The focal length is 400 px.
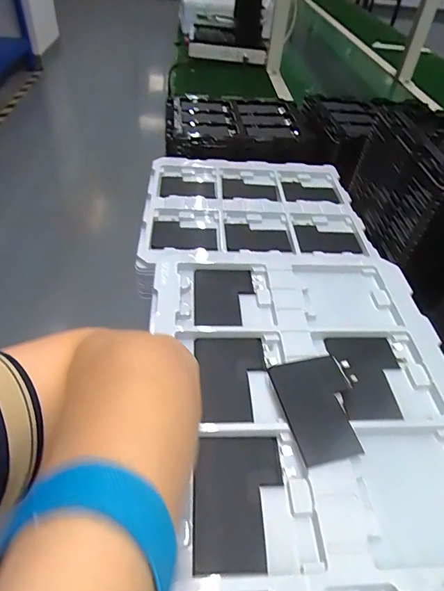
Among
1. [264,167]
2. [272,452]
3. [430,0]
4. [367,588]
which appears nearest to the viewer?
[367,588]

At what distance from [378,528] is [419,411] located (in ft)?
0.354

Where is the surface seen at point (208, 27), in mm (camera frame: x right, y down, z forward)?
(-48, -943, 1398)

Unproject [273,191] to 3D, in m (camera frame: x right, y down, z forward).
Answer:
(0.084, -0.168, 0.642)

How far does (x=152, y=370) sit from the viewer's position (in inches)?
9.84

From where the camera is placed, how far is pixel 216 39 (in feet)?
4.777

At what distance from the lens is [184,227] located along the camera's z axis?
564 mm

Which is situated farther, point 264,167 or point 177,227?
point 264,167

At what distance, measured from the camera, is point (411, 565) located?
253mm

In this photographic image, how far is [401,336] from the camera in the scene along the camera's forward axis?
15.50 inches

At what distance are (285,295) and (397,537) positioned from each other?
0.744 ft

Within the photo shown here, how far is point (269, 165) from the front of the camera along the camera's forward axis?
2.280ft

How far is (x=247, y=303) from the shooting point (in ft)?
1.368

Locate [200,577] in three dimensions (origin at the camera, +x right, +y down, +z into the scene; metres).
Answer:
(-0.013, 0.172, 0.243)

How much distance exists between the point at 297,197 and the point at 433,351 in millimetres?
340

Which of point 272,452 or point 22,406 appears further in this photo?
point 272,452

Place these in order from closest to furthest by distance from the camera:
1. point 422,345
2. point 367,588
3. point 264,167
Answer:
1. point 367,588
2. point 422,345
3. point 264,167

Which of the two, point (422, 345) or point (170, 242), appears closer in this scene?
point (422, 345)

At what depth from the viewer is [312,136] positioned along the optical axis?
0.746 m

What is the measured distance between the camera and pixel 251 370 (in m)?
0.357

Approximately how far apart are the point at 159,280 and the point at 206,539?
23.8cm

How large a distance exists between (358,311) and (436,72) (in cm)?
137.4

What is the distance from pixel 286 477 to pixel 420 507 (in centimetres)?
9.7
